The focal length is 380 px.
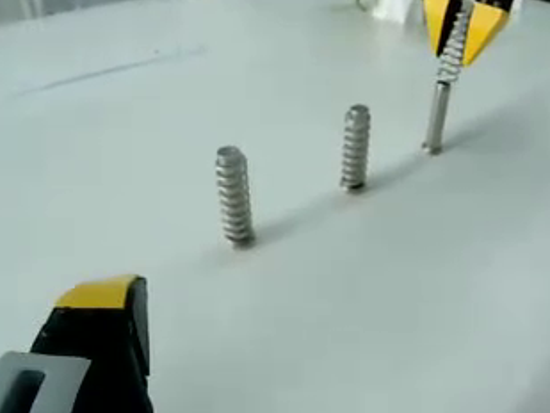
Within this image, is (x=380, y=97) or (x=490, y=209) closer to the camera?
(x=490, y=209)

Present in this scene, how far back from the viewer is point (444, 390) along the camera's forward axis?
0.446 ft

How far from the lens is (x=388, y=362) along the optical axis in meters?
0.15

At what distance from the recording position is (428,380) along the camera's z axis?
0.463 ft

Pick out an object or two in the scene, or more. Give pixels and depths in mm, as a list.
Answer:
- spring [452,47]: 218 mm

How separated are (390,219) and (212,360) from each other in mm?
133

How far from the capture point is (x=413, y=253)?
0.20m

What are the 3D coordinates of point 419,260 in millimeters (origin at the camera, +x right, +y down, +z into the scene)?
(77, 32, 194)

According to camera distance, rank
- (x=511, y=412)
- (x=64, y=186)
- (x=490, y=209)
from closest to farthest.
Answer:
(x=511, y=412) < (x=490, y=209) < (x=64, y=186)

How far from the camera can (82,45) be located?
0.55 metres

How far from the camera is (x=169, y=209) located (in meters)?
0.24

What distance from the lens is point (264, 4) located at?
77.0cm

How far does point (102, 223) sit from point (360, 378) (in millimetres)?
173

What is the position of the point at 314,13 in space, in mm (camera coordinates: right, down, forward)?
(71, -389, 689)

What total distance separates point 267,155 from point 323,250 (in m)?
0.10

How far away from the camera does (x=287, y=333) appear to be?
0.17 m

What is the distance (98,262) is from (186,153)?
0.388 feet

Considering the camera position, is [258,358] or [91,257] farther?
[91,257]
